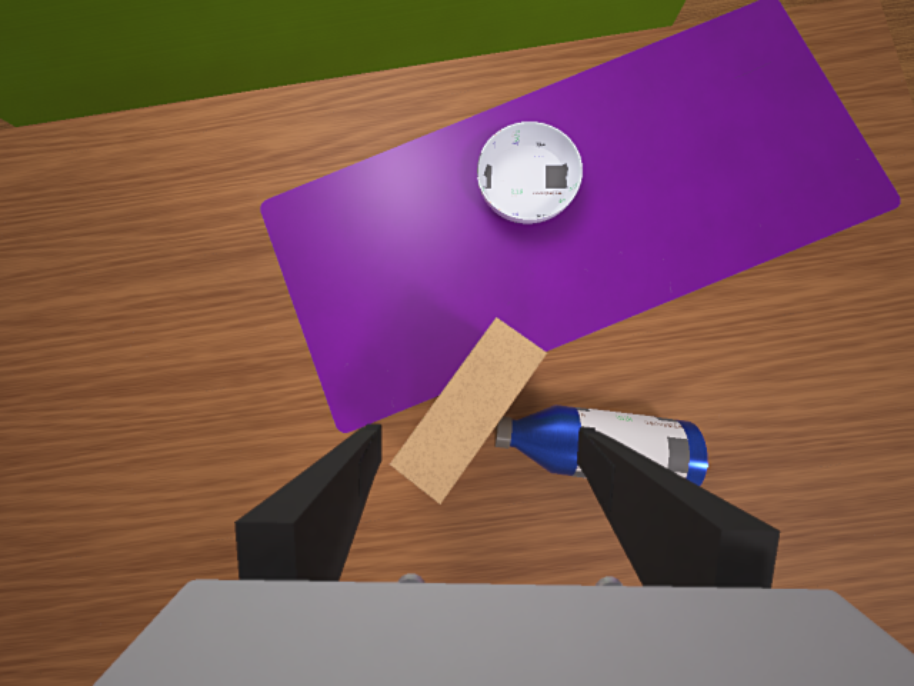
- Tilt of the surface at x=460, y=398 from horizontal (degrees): 0°
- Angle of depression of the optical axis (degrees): 82°
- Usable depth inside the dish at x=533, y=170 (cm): 2 centimetres
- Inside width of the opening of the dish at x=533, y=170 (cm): 11 centimetres
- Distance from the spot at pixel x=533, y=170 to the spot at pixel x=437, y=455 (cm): 33 centimetres
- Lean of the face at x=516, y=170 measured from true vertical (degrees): 90°
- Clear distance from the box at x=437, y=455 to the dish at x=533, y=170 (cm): 13 centimetres
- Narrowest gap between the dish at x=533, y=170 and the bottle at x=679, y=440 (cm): 19 centimetres
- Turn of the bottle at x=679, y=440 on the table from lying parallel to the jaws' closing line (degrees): 6°
